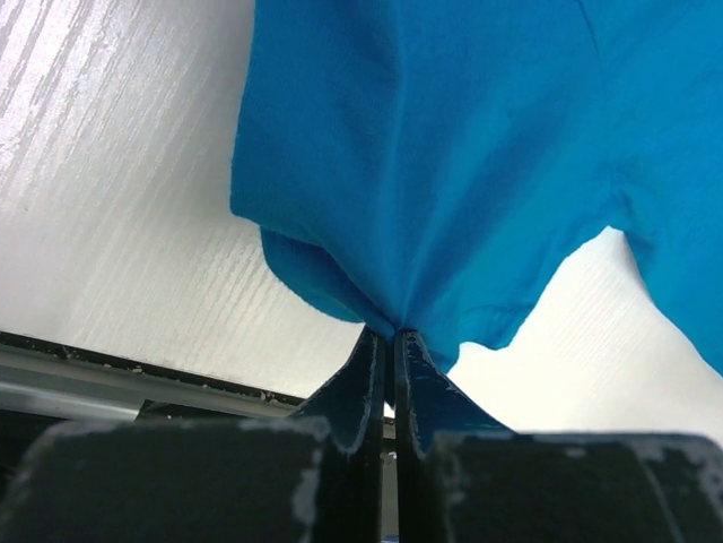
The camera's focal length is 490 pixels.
Input: In this photo, does the point at (552, 44) lie less than 8cm from the point the shot was taken from? (yes/no)
Output: No.
Input: In this photo, does the point at (427, 190) lie less than 34cm from the point the shot was taken from? (yes/no)
Output: Yes.
Input: In this photo, does the point at (189, 298) lie less than 36cm from the point the shot was taken from? (yes/no)
Output: Yes.
Input: In this photo, does the point at (652, 441) lie less than 2cm from the point the shot was taken from? (yes/no)
Output: No.
Input: In this photo, does the point at (95, 157) lie less than 11cm from the point the shot was taken from? (yes/no)
Output: No.
Input: In this photo, does the point at (203, 347) lie less than 10cm from the point the shot was taken from? (yes/no)
Output: No.
